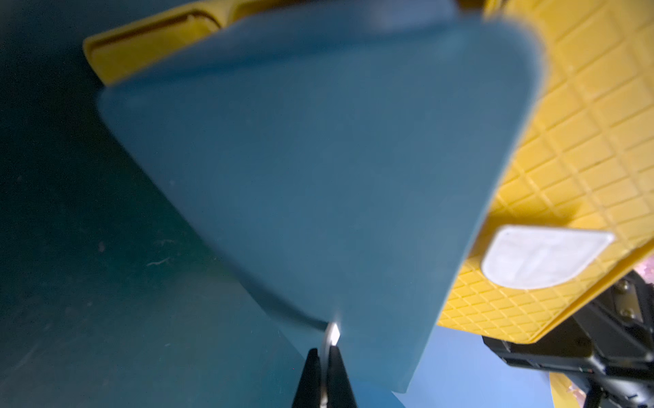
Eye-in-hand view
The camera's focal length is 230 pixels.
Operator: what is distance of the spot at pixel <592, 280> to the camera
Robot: It's about 10.6 cm away.
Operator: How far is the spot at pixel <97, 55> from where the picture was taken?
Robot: Roughly 8.9 cm from the viewpoint.
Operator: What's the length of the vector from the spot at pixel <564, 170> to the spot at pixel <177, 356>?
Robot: Close to 21.6 cm.
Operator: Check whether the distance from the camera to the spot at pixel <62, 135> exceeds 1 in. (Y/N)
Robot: Y
